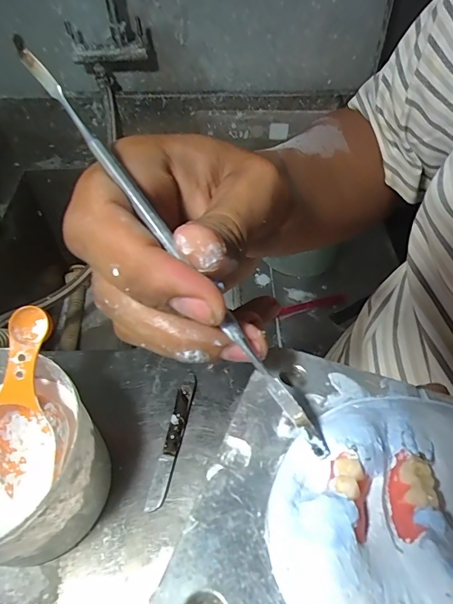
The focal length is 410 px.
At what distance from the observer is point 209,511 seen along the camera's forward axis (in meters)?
0.112

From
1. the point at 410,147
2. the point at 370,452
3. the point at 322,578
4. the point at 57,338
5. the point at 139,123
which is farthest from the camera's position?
the point at 57,338

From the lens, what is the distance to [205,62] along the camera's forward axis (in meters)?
0.755

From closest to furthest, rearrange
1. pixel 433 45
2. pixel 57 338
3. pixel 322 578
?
pixel 322 578
pixel 433 45
pixel 57 338

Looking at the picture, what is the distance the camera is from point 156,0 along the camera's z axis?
0.689 metres

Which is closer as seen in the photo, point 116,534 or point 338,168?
point 338,168

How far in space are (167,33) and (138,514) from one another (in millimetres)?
759

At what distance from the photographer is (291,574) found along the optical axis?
0.101 meters

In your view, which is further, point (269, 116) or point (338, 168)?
point (269, 116)

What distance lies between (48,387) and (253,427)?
322mm

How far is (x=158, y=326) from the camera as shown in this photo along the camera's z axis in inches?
5.06

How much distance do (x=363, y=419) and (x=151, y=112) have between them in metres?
0.770

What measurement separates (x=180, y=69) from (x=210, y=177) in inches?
27.56

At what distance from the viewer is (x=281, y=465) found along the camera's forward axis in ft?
0.413

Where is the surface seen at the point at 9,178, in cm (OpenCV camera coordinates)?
(-38.6, -21.9, 72.2)

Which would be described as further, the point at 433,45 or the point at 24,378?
the point at 24,378

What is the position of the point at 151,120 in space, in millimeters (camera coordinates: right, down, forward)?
(-143, -345, 773)

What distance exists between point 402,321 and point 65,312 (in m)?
0.800

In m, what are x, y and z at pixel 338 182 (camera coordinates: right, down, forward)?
(0.083, -0.089, 0.302)

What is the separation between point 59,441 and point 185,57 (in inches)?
26.93

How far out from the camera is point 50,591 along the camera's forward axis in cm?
38.3

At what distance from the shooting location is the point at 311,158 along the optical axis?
27.6 centimetres

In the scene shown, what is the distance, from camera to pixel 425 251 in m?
0.258
